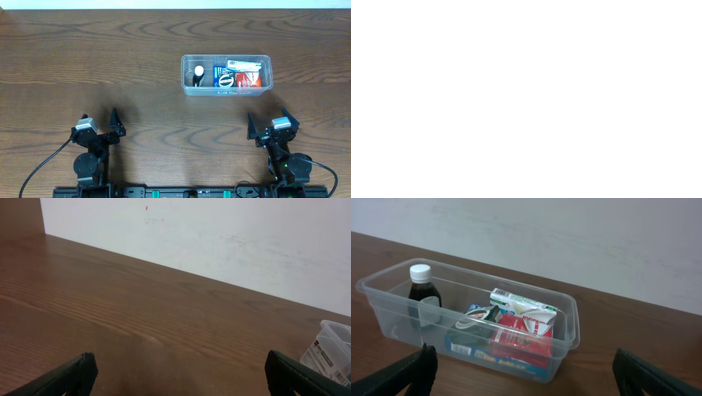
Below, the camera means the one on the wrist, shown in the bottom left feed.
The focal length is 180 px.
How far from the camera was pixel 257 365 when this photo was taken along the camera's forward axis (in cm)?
32.8

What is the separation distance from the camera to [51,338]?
27.8cm

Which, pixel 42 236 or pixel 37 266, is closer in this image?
pixel 37 266

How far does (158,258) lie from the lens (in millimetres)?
606

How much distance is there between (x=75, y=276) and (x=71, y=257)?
0.359 feet

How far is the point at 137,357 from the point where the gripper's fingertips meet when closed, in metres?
0.209

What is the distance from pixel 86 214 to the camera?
569mm

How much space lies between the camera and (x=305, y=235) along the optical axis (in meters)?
0.501

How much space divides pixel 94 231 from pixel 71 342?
0.441 meters

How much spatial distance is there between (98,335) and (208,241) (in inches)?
16.33

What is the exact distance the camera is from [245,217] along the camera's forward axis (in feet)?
1.651

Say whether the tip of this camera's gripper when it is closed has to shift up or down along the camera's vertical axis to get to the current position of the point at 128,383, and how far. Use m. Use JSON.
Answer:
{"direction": "down", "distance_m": 0.085}

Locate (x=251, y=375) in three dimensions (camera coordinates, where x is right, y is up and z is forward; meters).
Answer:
(0.130, -0.135, 0.306)

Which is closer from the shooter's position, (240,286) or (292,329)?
(292,329)

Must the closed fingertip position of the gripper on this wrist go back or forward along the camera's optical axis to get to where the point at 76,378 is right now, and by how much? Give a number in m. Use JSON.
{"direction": "back", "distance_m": 0.017}

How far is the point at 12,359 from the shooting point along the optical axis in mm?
237

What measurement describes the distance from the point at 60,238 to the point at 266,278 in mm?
719

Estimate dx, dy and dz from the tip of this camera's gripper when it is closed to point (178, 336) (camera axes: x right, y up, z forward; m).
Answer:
(0.005, -0.043, 0.250)

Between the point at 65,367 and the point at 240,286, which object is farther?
the point at 240,286

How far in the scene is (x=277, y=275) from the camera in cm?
57.3

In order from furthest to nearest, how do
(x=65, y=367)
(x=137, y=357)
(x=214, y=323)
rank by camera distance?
(x=214, y=323)
(x=137, y=357)
(x=65, y=367)

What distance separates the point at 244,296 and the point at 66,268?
0.520 m

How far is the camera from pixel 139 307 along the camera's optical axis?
0.395 m

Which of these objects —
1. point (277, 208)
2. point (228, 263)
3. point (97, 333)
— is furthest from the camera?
point (228, 263)

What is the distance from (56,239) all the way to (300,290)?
0.841 m

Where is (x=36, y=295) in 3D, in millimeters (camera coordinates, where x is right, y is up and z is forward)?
(-280, 4, 354)

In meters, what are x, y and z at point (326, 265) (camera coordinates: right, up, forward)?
(0.455, 0.096, 0.533)
